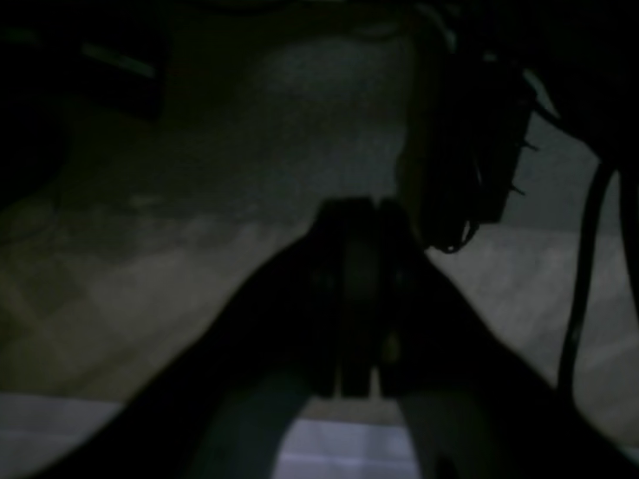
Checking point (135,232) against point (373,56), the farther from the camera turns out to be point (135,232).
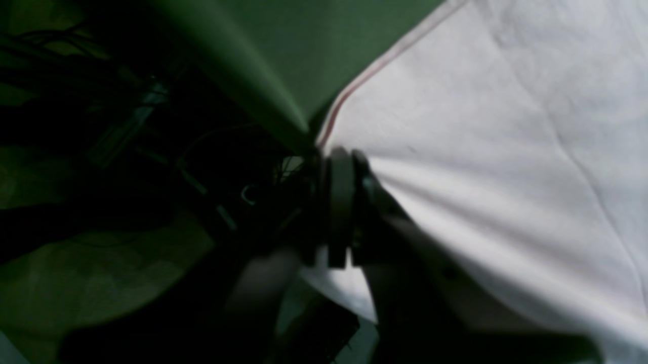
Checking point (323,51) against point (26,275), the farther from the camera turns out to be point (26,275).
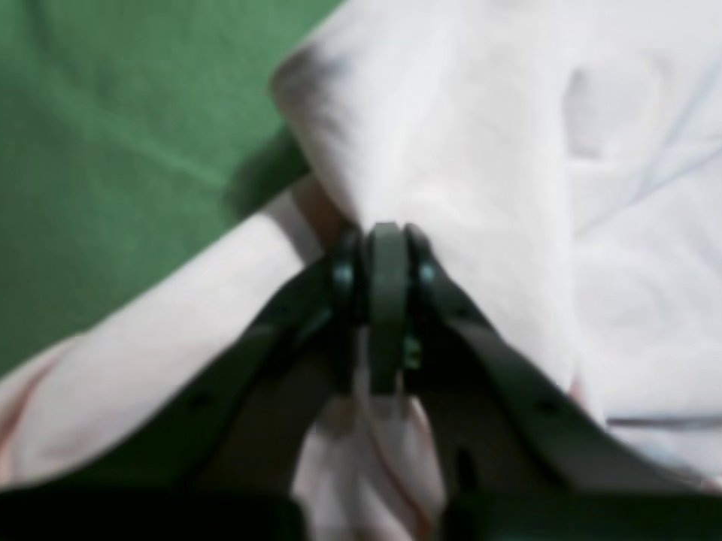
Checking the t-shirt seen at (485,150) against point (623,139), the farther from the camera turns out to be point (623,139).
